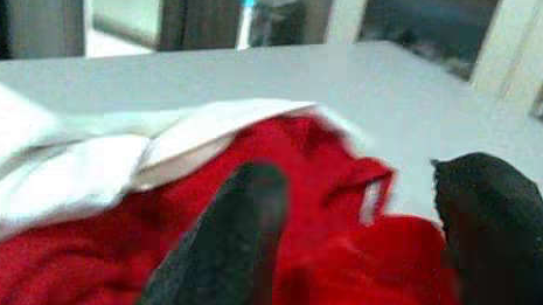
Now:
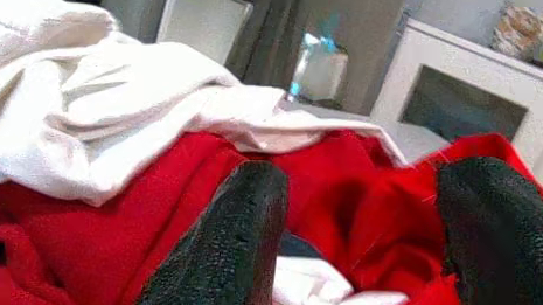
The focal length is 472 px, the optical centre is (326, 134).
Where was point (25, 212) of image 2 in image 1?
out of view
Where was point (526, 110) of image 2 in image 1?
out of view
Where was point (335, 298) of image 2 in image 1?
out of view
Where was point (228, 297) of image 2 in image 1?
on the gripper
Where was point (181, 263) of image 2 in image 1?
on the gripper
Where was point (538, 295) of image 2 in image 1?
on the gripper
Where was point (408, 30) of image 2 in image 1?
out of view
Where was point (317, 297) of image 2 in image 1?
out of view
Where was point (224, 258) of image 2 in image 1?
on the gripper
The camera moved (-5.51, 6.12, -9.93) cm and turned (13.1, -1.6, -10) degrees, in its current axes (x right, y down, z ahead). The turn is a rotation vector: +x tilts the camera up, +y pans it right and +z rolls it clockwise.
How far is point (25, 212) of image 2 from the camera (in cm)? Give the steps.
Same point in image 1: out of view, so can't triangulate
Depth by eye ≈ 20.2 cm
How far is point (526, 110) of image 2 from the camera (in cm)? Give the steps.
Same point in image 1: out of view, so can't triangulate
Depth by eye ≈ 98.3 cm
